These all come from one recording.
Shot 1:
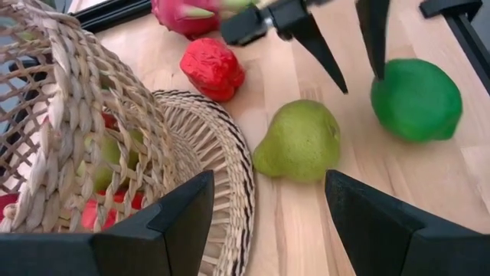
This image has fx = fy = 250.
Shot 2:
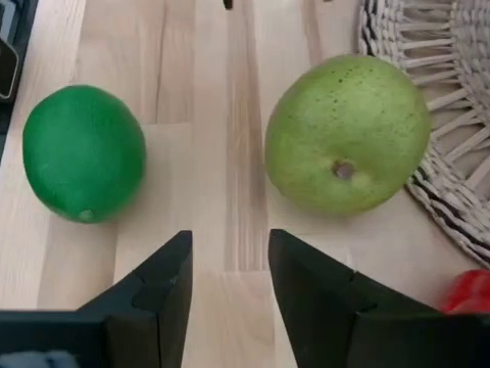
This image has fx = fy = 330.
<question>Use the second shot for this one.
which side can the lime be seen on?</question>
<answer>left</answer>
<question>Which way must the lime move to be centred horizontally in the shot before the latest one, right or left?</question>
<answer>left</answer>
